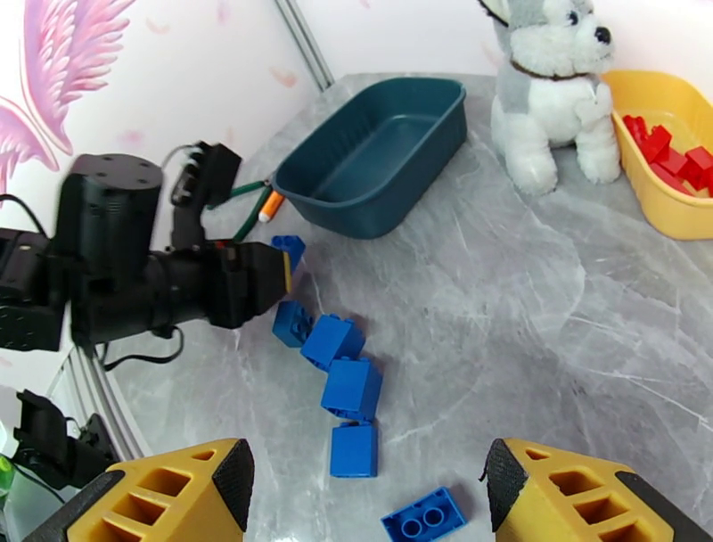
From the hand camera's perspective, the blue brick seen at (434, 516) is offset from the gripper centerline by 14.4 cm down.
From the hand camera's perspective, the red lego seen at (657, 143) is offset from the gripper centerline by 7.8 cm up.
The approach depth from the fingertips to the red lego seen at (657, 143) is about 23.8 cm.
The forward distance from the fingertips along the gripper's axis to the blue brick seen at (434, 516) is 4.8 cm.
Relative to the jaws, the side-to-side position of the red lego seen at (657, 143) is 29.1 cm to the right.
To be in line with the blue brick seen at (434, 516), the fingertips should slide 4.2 cm to the right.
